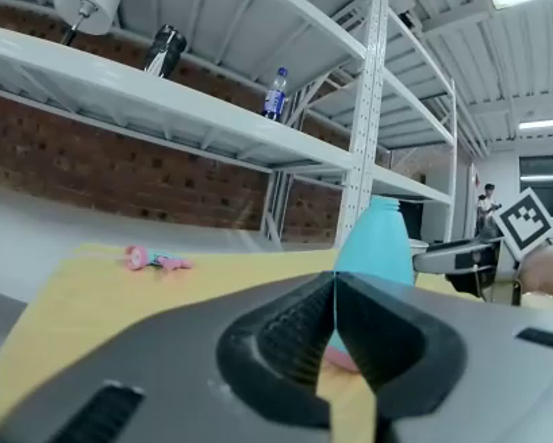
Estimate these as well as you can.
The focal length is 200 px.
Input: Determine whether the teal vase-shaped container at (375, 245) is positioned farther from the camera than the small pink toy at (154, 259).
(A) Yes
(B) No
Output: B
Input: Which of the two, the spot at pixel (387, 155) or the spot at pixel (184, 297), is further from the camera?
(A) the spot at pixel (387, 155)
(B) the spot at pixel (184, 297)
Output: A
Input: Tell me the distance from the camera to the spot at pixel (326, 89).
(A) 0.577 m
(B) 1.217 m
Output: B
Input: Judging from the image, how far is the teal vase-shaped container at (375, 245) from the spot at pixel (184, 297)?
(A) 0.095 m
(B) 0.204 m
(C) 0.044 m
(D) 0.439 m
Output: B
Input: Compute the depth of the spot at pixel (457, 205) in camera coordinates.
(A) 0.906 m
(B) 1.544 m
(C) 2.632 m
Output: B
